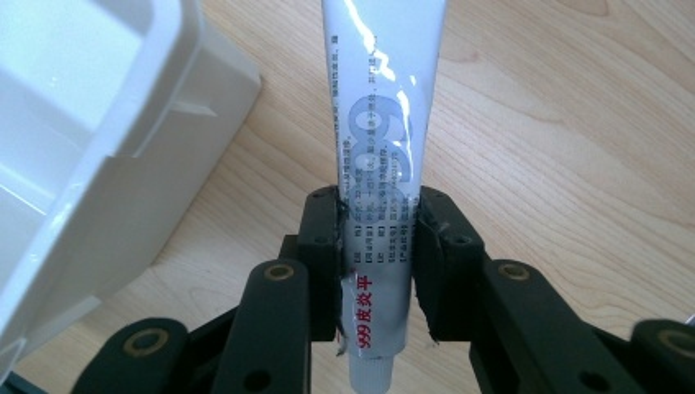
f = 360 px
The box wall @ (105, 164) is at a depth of 9.4 centimeters.
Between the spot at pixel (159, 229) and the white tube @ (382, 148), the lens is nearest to the white tube @ (382, 148).
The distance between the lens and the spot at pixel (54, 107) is 21.6 centimeters.
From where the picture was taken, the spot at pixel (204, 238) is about 22.9 centimeters away.
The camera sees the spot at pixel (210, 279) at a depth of 23.3 centimeters.
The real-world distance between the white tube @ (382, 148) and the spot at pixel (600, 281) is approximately 22.1 centimeters.
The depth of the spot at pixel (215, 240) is 22.9 centimeters.
